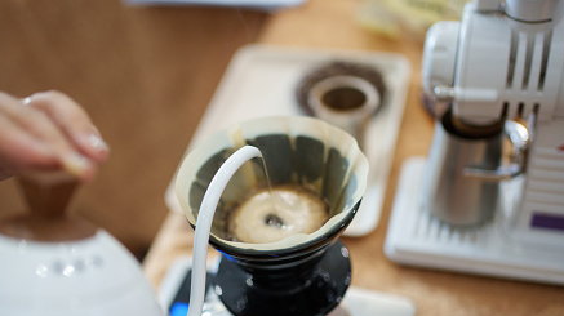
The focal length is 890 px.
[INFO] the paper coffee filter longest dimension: 0.125 m
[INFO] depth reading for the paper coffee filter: 0.600 m
